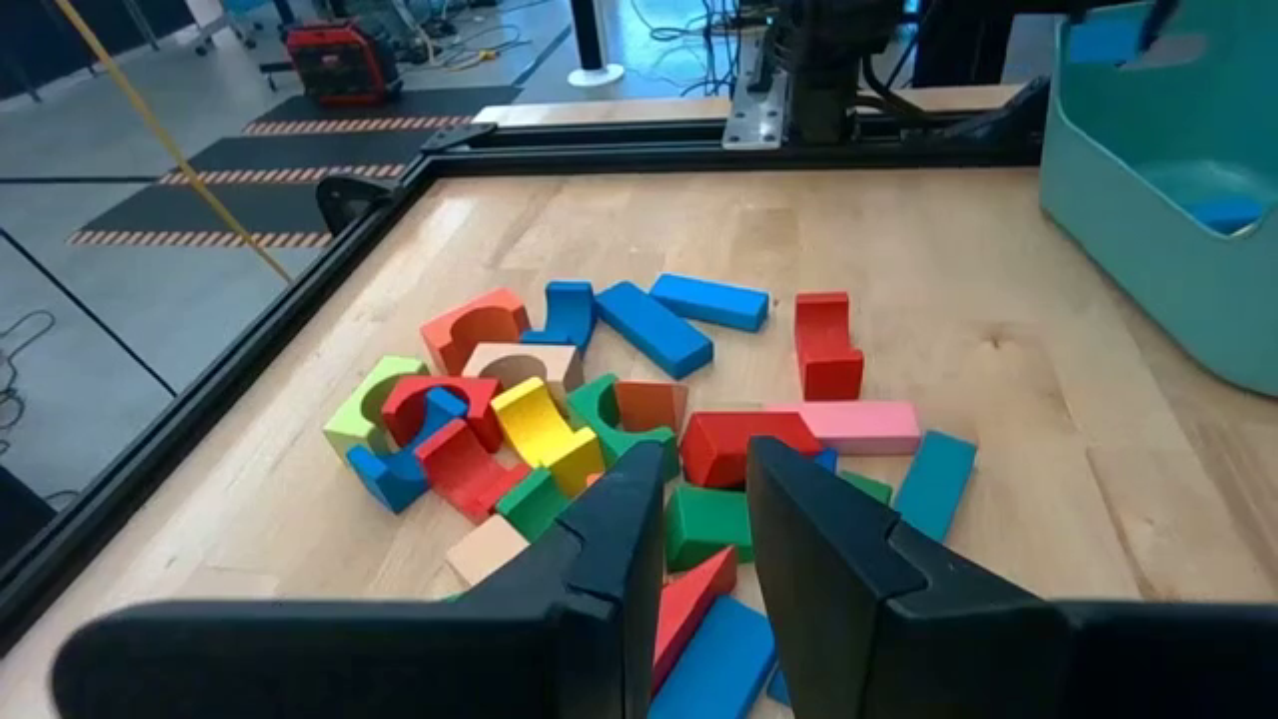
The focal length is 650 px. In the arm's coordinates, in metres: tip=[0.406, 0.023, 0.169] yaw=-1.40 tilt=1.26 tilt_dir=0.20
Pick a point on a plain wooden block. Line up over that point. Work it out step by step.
Plain wooden block: at (494, 540)
Where the gripper would land: below the picture
Offset right in the picture ~ -0.091 m
Offset up in the picture ~ 0.099 m
Picture right, in the arm's axes = (cos(yaw), sin(yaw)) = (cos(-1.40), sin(-1.40)) = (0.170, -0.985)
Picture up, in the arm's axes = (-sin(yaw), cos(yaw)) = (0.985, 0.170)
Move = offset right * picture right + offset up * picture up = -0.091 * (0.170, -0.985) + 0.099 * (0.985, 0.170) = (0.082, 0.106) m
New position = tip + move = (0.406, 0.023) + (0.082, 0.106) = (0.488, 0.129) m
Distance to move = sqrt(0.082**2 + 0.106**2) = 0.134 m
Lined up to begin with (within 0.02 m)? 0.134 >= 0.02, so no
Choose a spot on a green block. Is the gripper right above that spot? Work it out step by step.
Green block: at (534, 502)
Where the gripper would land: below the picture
Offset right in the picture ~ -0.077 m
Offset up in the picture ~ 0.122 m
Picture right, in the arm's axes = (cos(yaw), sin(yaw)) = (cos(-1.40), sin(-1.40)) = (0.170, -0.985)
Picture up, in the arm's axes = (-sin(yaw), cos(yaw)) = (0.985, 0.170)
Move = offset right * picture right + offset up * picture up = -0.077 * (0.170, -0.985) + 0.122 * (0.985, 0.170) = (0.107, 0.097) m
New position = tip + move = (0.406, 0.023) + (0.107, 0.097) = (0.513, 0.120) m
Distance to move = sqrt(0.107**2 + 0.097**2) = 0.144 m
Lined up (within 0.02 m)? 0.144 >= 0.02, so no
